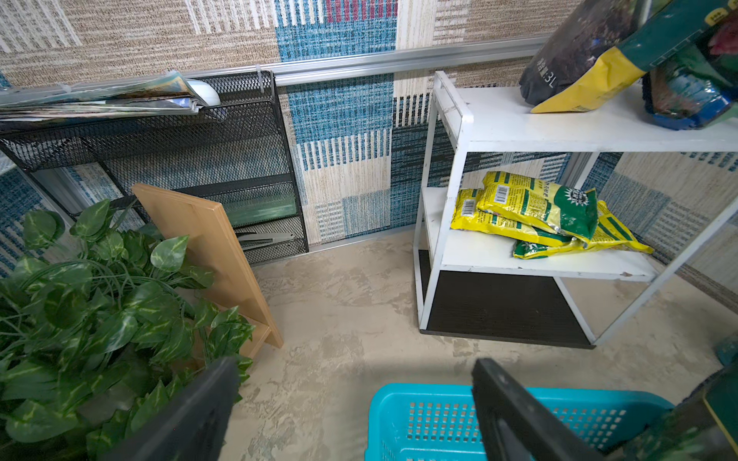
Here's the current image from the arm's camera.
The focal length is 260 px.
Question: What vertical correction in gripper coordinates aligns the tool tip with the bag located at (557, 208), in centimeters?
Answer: For the arm to point straight at the bag located at (557, 208), its up/down shift in the gripper's own frame is 5.2 centimeters down.

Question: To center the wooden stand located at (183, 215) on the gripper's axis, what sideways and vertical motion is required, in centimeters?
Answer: To line the gripper up with the wooden stand located at (183, 215) in its own frame, it should move 21.8 centimeters to the left and 5.0 centimeters down.

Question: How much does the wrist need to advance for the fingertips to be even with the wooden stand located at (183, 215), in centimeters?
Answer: Measured along the approach axis, the fingertips are short of the wooden stand located at (183, 215) by 23.3 centimeters.

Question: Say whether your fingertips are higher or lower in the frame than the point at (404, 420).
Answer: In the frame, the fingertips appear higher than the point at (404, 420).

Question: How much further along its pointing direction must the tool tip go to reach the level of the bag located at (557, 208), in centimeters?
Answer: Only counting the approach direction, the bag located at (557, 208) is forward of the fingertip plane by 25.8 centimeters.

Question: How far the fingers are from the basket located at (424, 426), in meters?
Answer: Straight-line range from the fingertips to the basket located at (424, 426): 0.326 meters.

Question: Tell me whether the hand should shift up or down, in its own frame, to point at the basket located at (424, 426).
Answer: In the tool frame, the vertical direction toward the basket located at (424, 426) is down.

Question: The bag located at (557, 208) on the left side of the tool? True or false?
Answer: false

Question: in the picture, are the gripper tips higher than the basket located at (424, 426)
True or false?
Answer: True.

